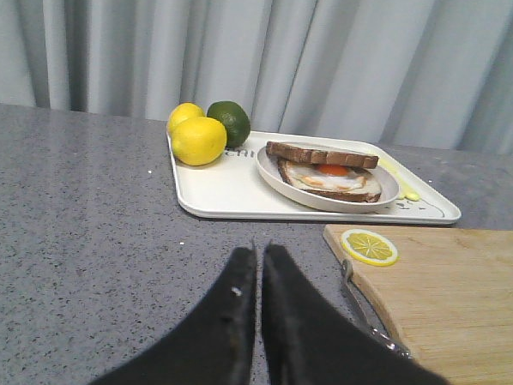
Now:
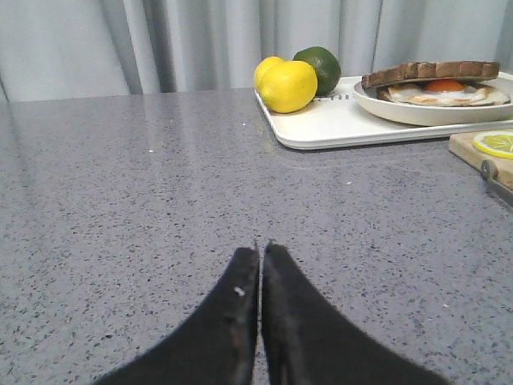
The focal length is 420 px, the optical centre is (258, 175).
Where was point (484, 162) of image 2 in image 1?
[344, 261]
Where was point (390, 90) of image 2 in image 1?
[288, 164]
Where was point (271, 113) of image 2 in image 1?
[178, 164]
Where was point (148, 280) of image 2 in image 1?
[23, 368]
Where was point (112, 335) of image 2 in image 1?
out of view
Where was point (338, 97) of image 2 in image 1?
[244, 152]
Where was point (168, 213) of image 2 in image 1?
[54, 283]
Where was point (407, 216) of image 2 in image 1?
hidden
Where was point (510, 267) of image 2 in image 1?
hidden
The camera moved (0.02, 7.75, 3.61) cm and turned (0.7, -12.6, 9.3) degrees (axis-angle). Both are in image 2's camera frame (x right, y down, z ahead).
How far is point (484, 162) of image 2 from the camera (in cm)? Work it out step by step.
Match in image 1: (344, 261)
Lens distortion: small
With the camera's turn undone = (344, 261) rotated by (-0.7, 12.6, -9.3) degrees = (461, 249)
Shift in y = 249 - 162 = 87 px
Pixels from centre = 249 - 175 = 74 px
Depth = (focal length · move down - pixels from centre · move ahead) / shift = (420 · 7.75 - 74 · 3.61) / 87 = (3255 - 267.14) / 87 = 2987.86 / 87 = 34.3 cm
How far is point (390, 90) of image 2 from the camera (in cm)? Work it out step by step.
Match in image 1: (288, 164)
Lens distortion: small
With the camera's turn undone = (288, 164) rotated by (-0.7, 12.6, -9.3) degrees = (382, 156)
Shift in y = 156 - 90 = 66 px
Pixels from centre = 156 - 175 = -19 px
Depth = (focal length · move down - pixels from centre · move ahead) / shift = (420 · 7.75 - (-19) · 3.61) / 66 = (3255 - (-68.59)) / 66 = 3323.59 / 66 = 50.4 cm
